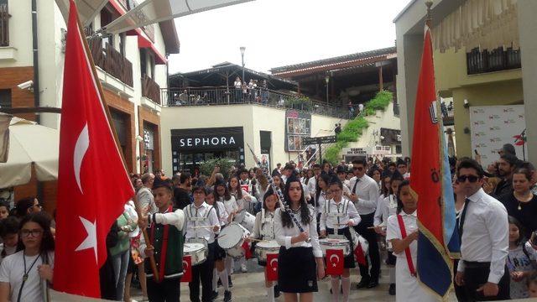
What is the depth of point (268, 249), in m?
6.633
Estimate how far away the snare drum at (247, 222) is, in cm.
951.6
